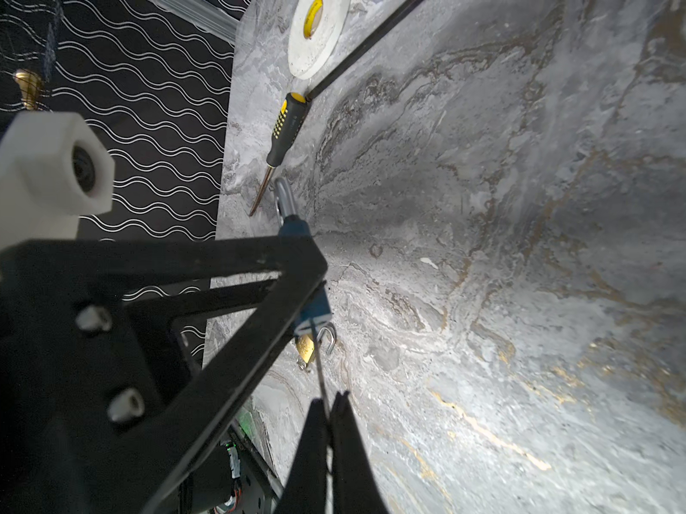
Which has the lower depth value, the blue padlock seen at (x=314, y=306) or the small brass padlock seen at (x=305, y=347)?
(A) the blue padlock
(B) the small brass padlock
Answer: (A) the blue padlock
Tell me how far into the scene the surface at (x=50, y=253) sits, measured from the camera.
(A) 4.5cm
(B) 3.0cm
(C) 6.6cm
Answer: (C) 6.6cm
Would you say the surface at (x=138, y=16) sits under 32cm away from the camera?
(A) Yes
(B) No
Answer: (B) No
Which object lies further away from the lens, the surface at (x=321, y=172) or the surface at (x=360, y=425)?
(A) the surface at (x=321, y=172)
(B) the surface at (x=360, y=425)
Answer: (A) the surface at (x=321, y=172)
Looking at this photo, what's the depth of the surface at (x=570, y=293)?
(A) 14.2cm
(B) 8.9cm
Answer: (A) 14.2cm
